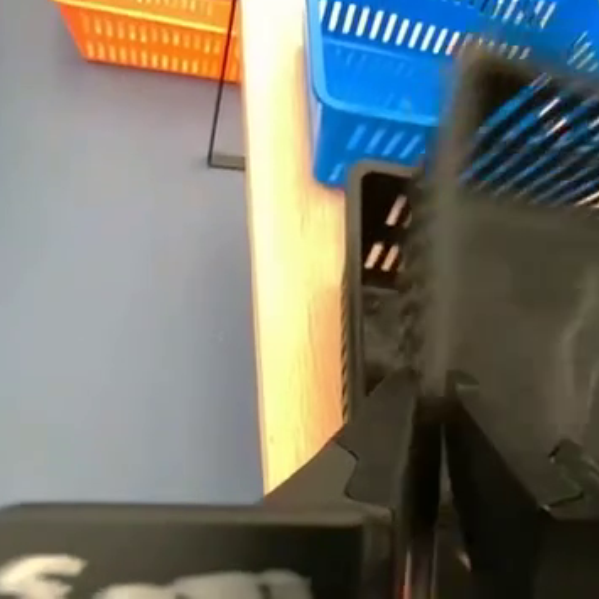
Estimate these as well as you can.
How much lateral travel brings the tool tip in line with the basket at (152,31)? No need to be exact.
left: 6in
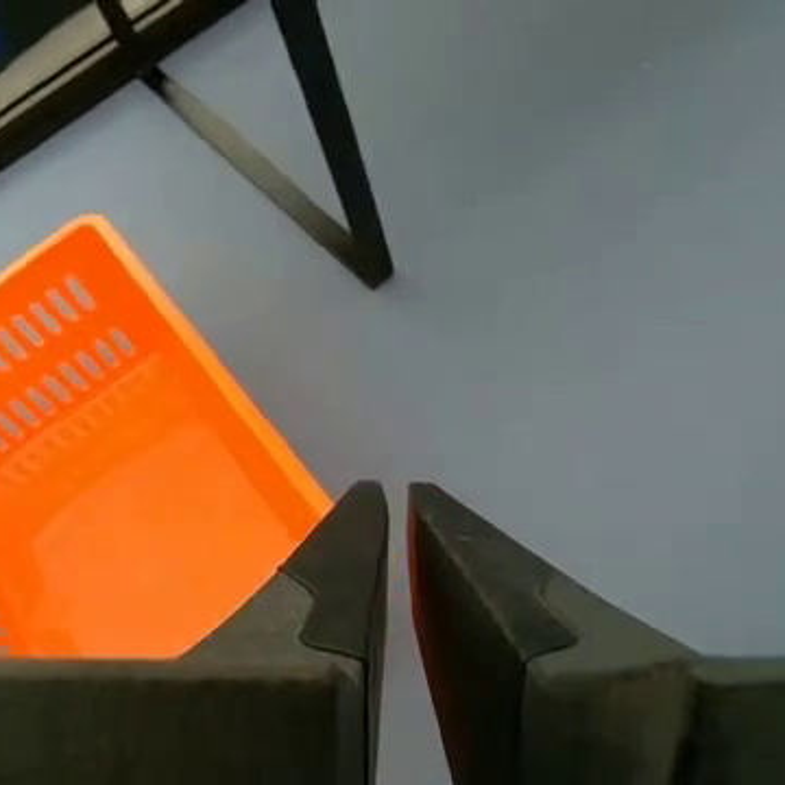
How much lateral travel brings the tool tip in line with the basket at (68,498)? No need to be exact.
left: 4in
